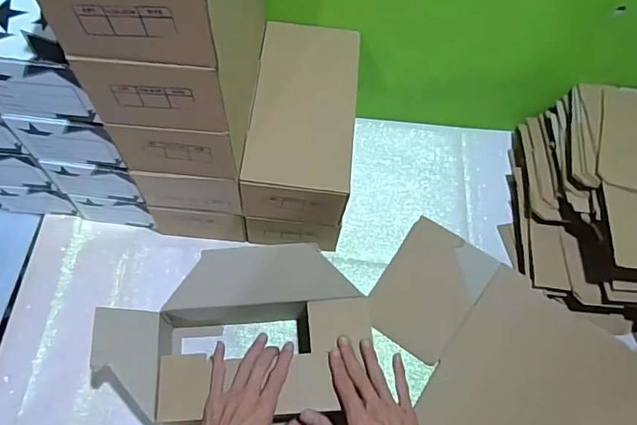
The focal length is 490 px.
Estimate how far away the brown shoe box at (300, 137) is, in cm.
68.2
